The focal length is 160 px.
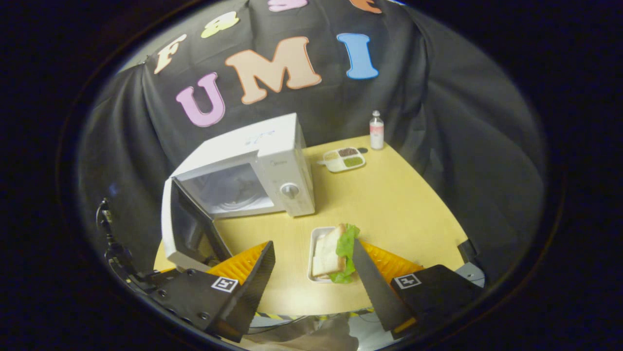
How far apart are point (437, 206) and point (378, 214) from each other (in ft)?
0.626

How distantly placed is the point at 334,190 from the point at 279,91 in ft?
1.677

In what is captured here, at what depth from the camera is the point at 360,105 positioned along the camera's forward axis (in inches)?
24.77

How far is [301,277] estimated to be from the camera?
0.969ft

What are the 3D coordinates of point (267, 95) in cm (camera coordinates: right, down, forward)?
(-19.2, -40.9, 55.8)

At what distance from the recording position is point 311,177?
1.844ft

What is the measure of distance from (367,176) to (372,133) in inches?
8.70

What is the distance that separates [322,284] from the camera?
270 millimetres

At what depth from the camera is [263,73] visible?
47.5 cm

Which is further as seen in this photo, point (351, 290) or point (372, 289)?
point (351, 290)

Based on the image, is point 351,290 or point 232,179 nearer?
point 351,290

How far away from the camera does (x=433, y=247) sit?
10.03 inches

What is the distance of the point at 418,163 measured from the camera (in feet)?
2.673

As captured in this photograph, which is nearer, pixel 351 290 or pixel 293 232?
pixel 351 290

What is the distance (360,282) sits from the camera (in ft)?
0.827

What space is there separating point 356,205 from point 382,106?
0.571m

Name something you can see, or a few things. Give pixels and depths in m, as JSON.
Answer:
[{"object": "sectioned dish", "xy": [344, 158], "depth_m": 0.615}, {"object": "sandwich", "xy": [334, 250], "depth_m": 0.251}, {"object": "white microwave", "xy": [287, 161], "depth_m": 0.315}, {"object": "wooden table", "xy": [403, 209], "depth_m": 0.374}, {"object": "small bottle", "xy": [375, 130], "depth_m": 0.562}]

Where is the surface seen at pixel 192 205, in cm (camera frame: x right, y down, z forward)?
(-41.2, 10.1, 41.2)
